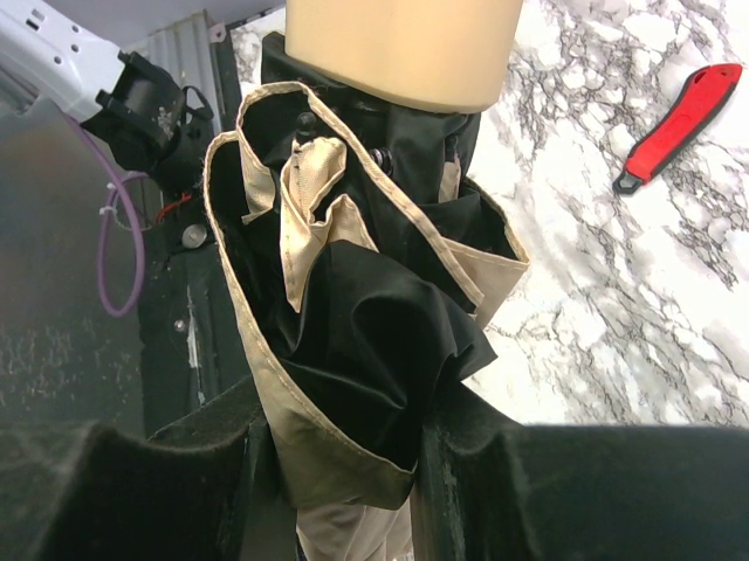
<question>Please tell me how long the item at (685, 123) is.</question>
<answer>Judging from the image, the item at (685, 123) is about 0.158 m long.</answer>
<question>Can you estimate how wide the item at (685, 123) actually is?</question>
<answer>The breadth of the item at (685, 123) is about 0.032 m.</answer>
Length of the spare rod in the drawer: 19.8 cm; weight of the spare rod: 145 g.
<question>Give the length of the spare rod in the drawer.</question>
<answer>19.8 cm</answer>
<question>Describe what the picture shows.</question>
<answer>A dark gripper is at a crumpled black and beige fabric item on a white and grey marbled surface, with a red tool-like object to the right and robotic hardware with a purple cable on the left.</answer>
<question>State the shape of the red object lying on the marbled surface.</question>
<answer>Long, narrow and slightly bent</answer>
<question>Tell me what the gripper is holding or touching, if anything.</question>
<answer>The gripper appears to be holding a crumpled black and beige fabric item.</answer>
